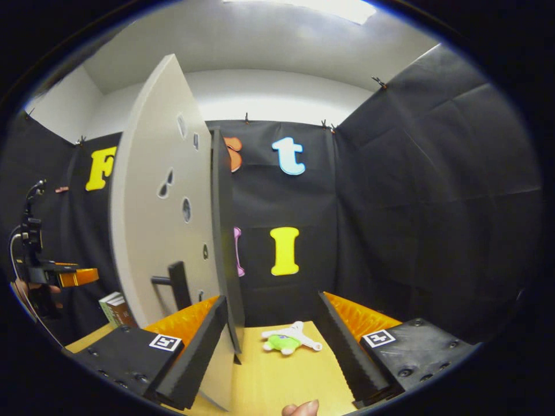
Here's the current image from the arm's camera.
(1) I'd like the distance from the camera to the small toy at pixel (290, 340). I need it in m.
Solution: 0.55 m
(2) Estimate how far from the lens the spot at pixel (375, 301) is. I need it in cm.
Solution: 74 cm
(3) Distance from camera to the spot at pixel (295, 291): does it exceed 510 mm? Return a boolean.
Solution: true
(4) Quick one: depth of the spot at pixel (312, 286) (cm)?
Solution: 108 cm
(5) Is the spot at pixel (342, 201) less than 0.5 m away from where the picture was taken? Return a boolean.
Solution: false
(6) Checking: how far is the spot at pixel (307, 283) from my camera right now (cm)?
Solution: 107 cm
